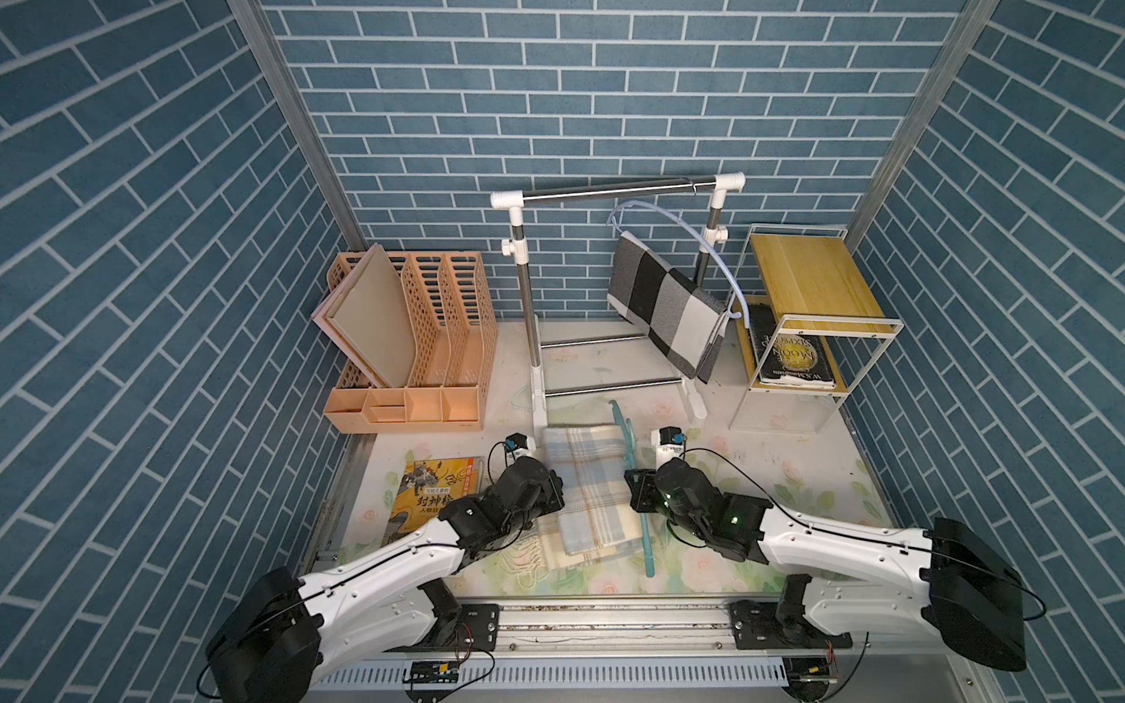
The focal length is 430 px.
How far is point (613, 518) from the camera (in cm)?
80.2
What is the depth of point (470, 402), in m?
1.009
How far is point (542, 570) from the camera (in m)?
0.814
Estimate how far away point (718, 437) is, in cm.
100.1
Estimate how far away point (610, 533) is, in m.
0.785
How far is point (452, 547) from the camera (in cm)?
55.0
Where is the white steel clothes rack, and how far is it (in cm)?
(538, 390), 103.2 cm
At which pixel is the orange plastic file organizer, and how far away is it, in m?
(452, 343), 1.042 m
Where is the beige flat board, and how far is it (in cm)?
(374, 325), 103.6 cm
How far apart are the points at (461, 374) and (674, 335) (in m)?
0.544
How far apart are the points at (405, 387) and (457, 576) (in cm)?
41.7
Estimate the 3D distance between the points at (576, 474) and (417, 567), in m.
0.388
